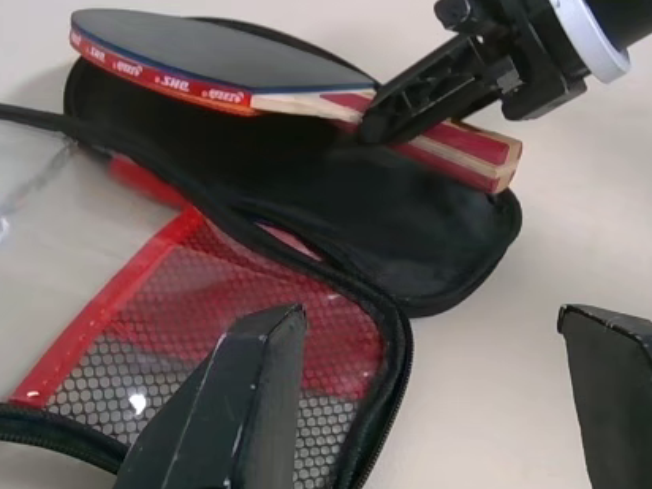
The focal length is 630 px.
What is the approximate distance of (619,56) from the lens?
22.6 cm

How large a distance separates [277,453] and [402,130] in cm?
21.8

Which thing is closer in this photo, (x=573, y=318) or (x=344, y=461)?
(x=573, y=318)

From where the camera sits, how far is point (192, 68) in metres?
0.274

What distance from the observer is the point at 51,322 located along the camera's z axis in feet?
0.810

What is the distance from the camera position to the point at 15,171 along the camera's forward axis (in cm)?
30.6

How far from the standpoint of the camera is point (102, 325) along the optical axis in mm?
243

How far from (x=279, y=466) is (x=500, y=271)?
0.237 m

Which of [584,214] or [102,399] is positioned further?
[584,214]

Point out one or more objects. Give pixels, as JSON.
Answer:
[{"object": "table tennis paddle", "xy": [242, 67]}]

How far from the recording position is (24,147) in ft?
1.043

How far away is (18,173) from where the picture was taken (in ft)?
1.002

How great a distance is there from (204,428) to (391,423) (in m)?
0.164

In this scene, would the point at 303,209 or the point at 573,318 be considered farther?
the point at 303,209

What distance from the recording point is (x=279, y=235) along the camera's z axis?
0.281 metres

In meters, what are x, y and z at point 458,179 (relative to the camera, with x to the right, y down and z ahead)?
(0.063, -0.031, 0.295)

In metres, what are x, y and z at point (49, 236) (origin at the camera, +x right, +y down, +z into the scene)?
(-0.119, -0.003, 0.279)
